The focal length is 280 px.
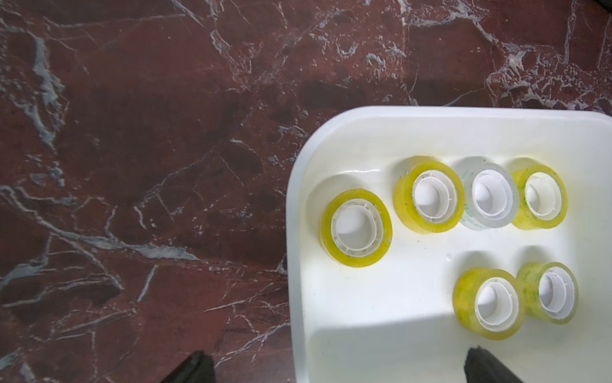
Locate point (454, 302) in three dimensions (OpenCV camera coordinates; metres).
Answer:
(0.111, 0.078, 0.197)

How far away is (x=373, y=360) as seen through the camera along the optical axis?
18.6 centimetres

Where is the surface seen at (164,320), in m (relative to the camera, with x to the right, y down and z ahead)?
(-0.084, 0.074, 0.181)

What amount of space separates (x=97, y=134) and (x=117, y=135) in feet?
0.035

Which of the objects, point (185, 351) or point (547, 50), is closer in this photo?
point (185, 351)

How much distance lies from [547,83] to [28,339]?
0.421 m

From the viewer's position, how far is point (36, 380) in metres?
0.170

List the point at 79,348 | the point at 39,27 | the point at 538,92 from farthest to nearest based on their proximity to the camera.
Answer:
the point at 538,92
the point at 39,27
the point at 79,348

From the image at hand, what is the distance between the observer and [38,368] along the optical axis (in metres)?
0.171

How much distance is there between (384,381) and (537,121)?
18.6cm

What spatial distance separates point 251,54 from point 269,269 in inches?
5.67

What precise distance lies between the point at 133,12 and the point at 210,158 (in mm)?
107

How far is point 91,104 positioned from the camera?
0.648 ft

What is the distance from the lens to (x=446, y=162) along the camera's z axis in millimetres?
213

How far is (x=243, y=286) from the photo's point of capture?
188 millimetres

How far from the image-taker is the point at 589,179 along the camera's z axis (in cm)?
19.4

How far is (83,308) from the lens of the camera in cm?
17.8

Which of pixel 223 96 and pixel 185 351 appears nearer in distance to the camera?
pixel 185 351

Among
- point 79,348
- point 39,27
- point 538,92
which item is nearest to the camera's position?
point 79,348

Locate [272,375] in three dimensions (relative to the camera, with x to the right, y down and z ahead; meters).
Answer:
(-0.021, 0.110, 0.181)

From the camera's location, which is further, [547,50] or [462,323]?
[547,50]

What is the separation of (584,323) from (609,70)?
23.8 cm

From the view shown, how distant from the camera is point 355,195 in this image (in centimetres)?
18.6
